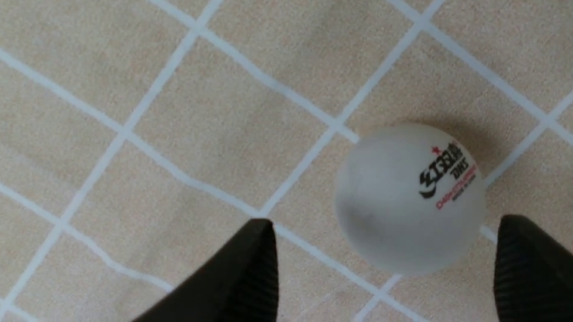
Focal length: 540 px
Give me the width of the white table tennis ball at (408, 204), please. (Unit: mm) About 40 mm.
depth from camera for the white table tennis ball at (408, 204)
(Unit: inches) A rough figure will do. About 5 in.
